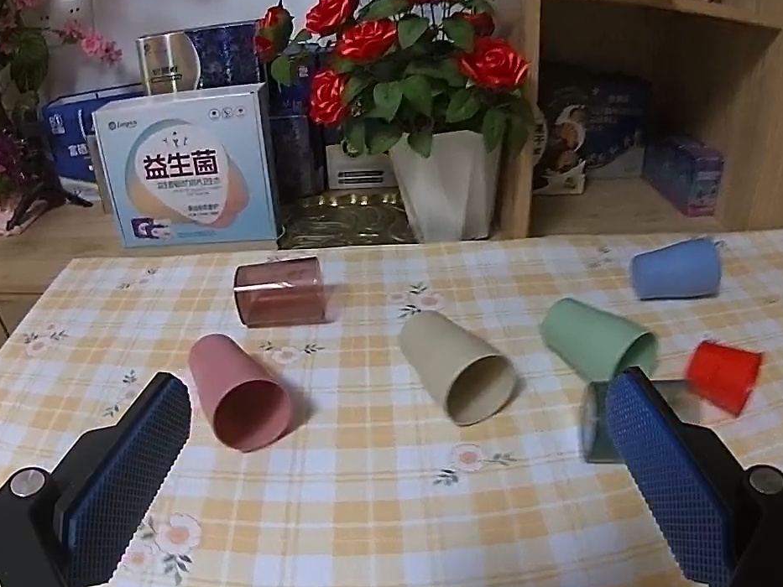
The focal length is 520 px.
For the beige cup seen at [429, 347] to end up where the pink cup seen at [247, 407] is, the camera-frame move is 16.2 centimeters to the left, 5.6 centimeters down and 1.4 centimeters back.
Horizontal move in the image needed to bring the rose pot seen at [447, 188] to the pink cup seen at [247, 407]: left.
Camera depth of the beige cup seen at [429, 347] relative to the rose pot seen at [447, 188]: closer.
The rose pot seen at [447, 188] is the target; the vertical direction the beige cup seen at [429, 347] needs to travel in the image is up.
